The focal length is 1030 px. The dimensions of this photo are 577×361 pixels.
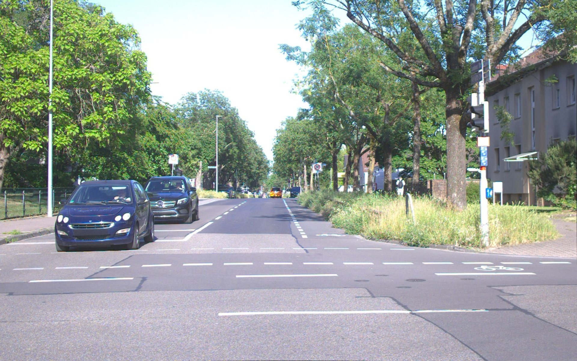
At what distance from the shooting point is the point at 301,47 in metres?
45.3

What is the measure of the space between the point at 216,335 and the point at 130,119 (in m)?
34.6

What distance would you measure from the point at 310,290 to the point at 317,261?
455cm

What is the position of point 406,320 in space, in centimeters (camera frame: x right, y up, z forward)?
(125, -148, 1070)

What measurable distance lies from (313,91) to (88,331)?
5314 cm

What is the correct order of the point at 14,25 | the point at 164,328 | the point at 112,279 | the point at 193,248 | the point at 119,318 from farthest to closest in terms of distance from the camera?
the point at 14,25 > the point at 193,248 > the point at 112,279 > the point at 119,318 > the point at 164,328

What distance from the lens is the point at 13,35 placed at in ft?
129

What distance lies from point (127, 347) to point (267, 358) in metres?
1.34

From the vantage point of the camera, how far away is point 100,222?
69.0ft

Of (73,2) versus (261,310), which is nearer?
(261,310)

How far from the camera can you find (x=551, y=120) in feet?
166

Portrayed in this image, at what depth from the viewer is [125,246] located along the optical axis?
71.4 feet

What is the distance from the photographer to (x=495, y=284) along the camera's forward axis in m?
14.0

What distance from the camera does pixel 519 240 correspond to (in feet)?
70.2

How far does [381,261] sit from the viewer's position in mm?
17949

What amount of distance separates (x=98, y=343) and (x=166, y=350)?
0.78m

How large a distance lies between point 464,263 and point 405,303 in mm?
5781

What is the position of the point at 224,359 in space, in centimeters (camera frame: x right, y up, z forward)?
(-51, -149, 846)

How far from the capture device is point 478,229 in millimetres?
21163

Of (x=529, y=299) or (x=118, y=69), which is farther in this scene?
(x=118, y=69)

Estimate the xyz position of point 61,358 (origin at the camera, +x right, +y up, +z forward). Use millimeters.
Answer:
(-1869, -1495, 8548)

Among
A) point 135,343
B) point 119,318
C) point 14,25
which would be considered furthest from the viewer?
point 14,25

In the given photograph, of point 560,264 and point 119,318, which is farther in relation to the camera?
point 560,264
